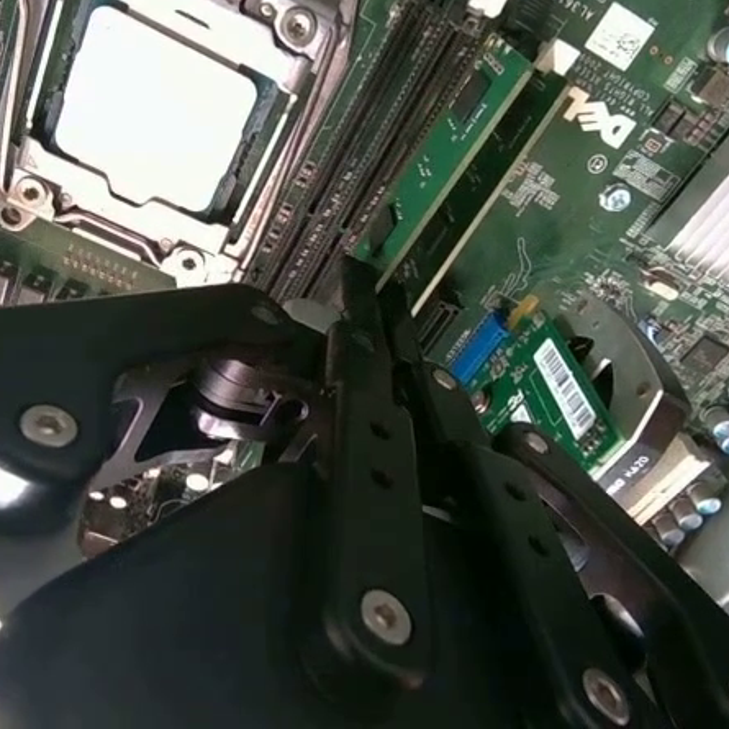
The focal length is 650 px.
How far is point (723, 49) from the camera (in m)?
0.154
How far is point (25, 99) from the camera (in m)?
0.165
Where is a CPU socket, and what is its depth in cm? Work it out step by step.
Pixel: (174, 81)
Opposite edges: (6, 85), (314, 132)
Size in the image = √((314 - 6)² + (132 - 85)²) = 312 px
Physical size ≈ 7.9 cm
Depth = focal length · physical size / size in the image = 650 · 7.9 / 312 = 16.5 cm
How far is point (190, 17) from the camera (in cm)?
15.2
